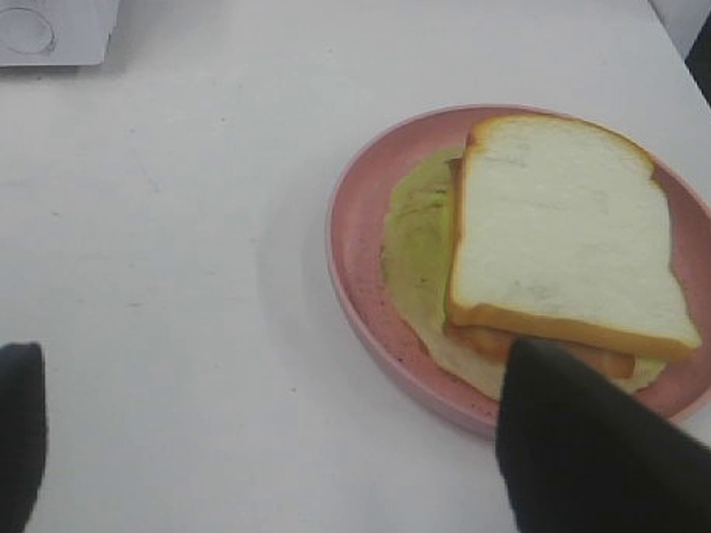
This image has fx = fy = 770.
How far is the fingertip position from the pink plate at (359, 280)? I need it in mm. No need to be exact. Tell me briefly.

The Euclidean distance from the gripper fingertips to the pink plate at (359, 280) is 305 mm.

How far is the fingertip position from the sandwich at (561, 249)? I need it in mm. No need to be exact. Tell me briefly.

The Euclidean distance from the gripper fingertips to the sandwich at (561, 249) is 292 mm.

